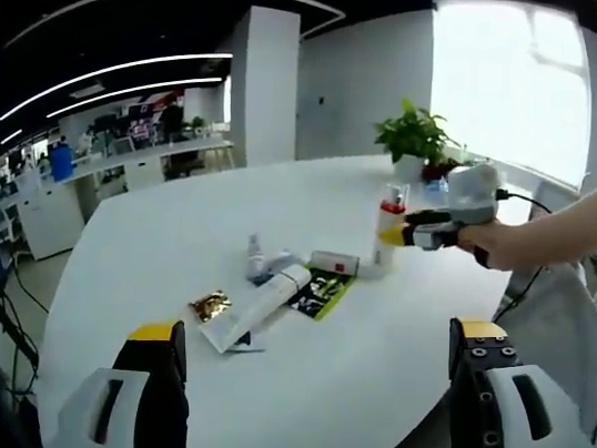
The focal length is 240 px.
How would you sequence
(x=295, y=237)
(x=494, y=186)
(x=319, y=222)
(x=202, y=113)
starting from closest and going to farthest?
(x=494, y=186) < (x=295, y=237) < (x=319, y=222) < (x=202, y=113)

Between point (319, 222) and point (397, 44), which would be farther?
point (397, 44)

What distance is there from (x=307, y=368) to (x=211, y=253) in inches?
12.49

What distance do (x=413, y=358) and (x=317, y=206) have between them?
519mm

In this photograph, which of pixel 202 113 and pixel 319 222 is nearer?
pixel 319 222

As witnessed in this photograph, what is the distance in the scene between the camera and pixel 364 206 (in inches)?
27.65

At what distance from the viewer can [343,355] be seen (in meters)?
0.26

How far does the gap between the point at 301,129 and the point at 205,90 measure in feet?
11.15

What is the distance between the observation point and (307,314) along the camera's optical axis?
325 millimetres

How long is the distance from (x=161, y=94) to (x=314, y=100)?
4098 mm

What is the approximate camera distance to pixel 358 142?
9.114ft

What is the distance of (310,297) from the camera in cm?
35.5

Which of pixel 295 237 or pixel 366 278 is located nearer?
pixel 366 278

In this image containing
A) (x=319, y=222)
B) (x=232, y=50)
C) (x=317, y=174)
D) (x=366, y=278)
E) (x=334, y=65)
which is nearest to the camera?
(x=366, y=278)

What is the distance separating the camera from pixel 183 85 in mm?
4650

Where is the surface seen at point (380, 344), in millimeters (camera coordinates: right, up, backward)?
(106, -161, -270)

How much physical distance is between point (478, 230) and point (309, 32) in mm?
3989

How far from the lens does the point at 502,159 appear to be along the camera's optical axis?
144.0 cm

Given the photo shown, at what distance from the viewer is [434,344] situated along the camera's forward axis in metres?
0.26

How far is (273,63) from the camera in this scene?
2352mm

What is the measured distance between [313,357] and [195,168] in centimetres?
339.9

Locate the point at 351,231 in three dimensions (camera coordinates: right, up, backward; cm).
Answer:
(12.7, -1.8, -55.8)

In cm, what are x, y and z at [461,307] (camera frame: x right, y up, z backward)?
(27.0, -14.2, -30.6)
